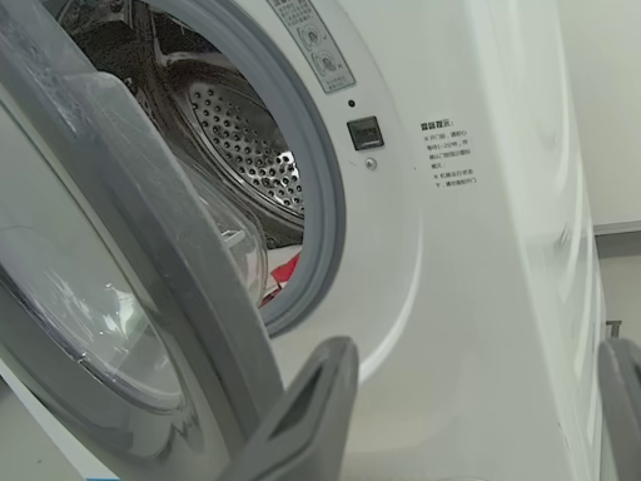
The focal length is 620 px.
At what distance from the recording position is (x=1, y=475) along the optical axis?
1175 mm

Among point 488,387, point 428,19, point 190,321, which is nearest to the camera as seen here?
point 190,321

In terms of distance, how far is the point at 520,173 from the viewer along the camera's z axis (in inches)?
16.87

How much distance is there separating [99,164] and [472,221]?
0.838 ft

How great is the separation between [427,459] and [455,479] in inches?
1.44

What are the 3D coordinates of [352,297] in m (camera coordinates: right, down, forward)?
(0.026, 0.046, 0.526)

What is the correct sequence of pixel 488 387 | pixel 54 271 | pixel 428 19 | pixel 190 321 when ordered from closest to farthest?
1. pixel 190 321
2. pixel 428 19
3. pixel 488 387
4. pixel 54 271

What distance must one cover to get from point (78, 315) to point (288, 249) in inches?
7.91

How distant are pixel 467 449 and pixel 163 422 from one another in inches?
10.44

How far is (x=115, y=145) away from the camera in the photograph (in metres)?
0.263

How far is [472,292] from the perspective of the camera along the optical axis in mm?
460

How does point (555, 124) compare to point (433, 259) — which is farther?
point (555, 124)

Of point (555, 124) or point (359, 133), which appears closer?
point (359, 133)

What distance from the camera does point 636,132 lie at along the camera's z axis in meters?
0.944

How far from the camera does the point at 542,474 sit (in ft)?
1.718

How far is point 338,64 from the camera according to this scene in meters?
0.442

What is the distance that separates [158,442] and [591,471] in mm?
405

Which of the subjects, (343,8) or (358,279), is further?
(358,279)

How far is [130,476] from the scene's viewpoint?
0.557m

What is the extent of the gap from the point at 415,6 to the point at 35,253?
0.426 meters

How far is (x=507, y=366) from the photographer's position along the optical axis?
48.0cm

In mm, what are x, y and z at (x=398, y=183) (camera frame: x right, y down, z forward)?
(57, -42, 460)

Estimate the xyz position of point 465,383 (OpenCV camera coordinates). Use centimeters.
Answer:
(12.0, 11.9, 50.5)
